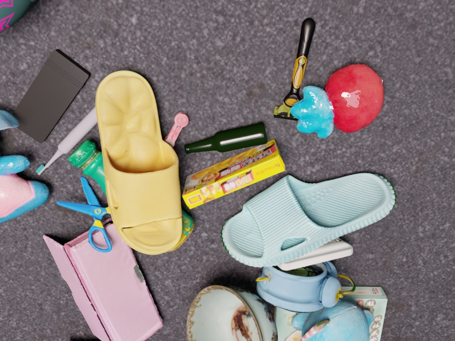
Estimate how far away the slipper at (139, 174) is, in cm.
59.5
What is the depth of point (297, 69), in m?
0.60
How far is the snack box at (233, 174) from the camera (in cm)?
64.7
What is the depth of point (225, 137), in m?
0.63
